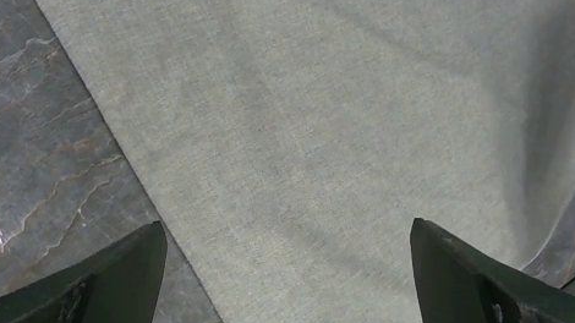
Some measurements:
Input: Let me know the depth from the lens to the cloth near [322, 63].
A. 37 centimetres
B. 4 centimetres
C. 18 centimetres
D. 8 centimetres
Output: A
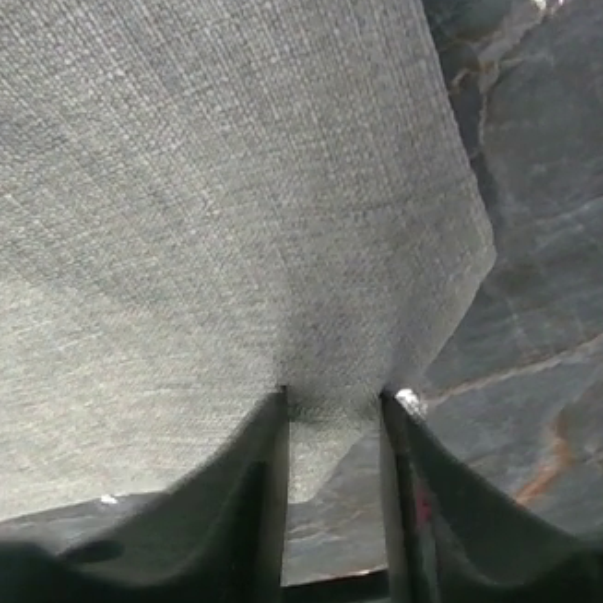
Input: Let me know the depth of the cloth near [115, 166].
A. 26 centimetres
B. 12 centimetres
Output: B
